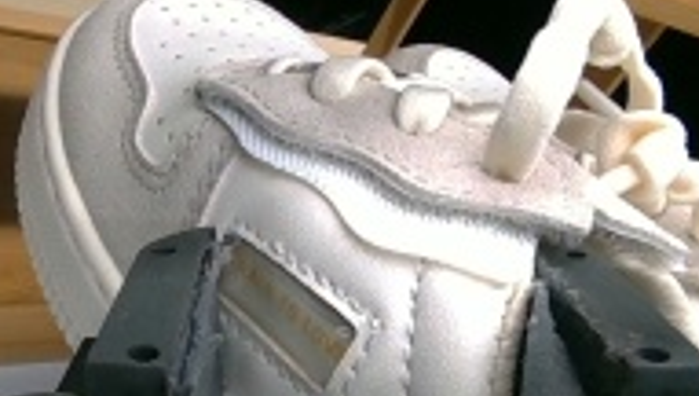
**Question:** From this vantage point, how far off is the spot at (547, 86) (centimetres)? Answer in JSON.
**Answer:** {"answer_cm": 8.9}

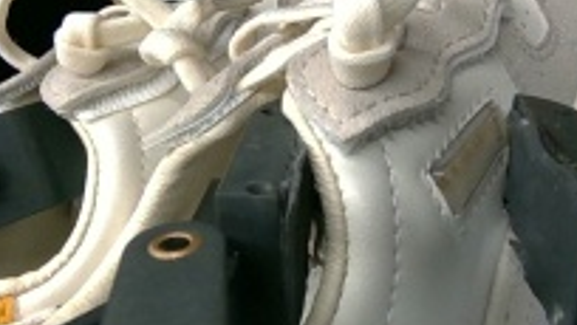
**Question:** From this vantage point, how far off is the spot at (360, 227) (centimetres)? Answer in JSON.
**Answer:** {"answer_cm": 8.5}

